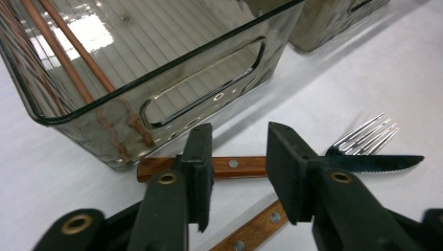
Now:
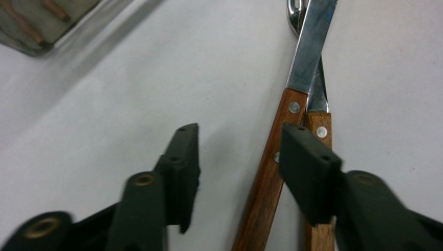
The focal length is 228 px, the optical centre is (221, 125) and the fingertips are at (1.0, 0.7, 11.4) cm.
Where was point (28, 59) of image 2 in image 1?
[109, 170]
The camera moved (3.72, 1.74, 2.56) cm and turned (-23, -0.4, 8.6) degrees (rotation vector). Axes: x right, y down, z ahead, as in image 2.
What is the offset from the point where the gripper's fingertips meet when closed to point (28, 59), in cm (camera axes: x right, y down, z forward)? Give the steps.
Same point in image 1: (109, 170)
Lens distortion: small
With the camera's turn undone = (109, 170) rotated by (23, 0.4, -8.6) degrees = (113, 94)
Parallax in x = 113 - 28 = 85 px
Pixels from centre = 113 - 221 = -108 px
Depth = (focal length * move right - pixels from centre * move ahead) / parallax = (228 * 3.72 - (-108) * 2.56) / 85 = (848.16 - (-276.48)) / 85 = 1124.64 / 85 = 13.2 cm
Right of the camera = (x - centre x) * depth / focal length = (28 - 221) * 13.2 / 228 = -11.2 cm
Down from the camera = (y - centre y) * depth / focal length = (59 - 125) * 13.2 / 228 = -3.8 cm
Offset = (right, down, depth) - fingertips = (-11.2, -3.8, 13.2) - (1.0, 0.7, 11.4) = (-12.2, -4.5, 1.8) cm
Between the fingers? no
